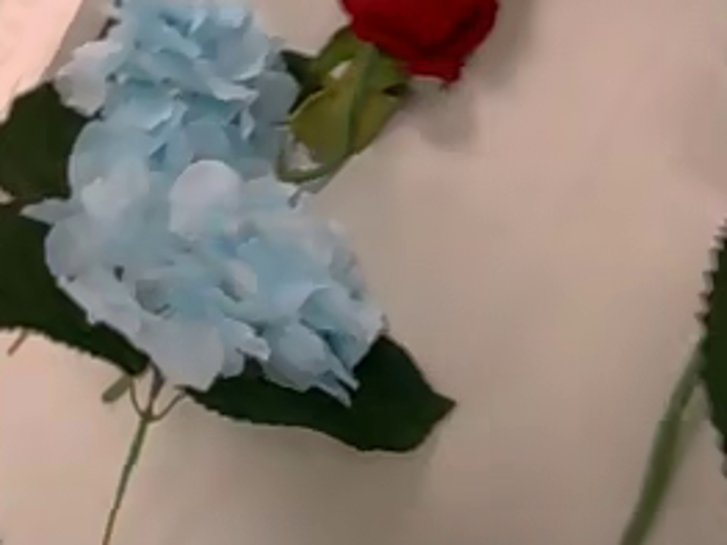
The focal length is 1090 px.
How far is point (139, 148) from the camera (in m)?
0.516
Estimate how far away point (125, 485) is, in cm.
52.9
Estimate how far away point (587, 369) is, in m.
0.356
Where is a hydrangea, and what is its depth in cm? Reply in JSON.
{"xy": [200, 275], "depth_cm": 40.8}
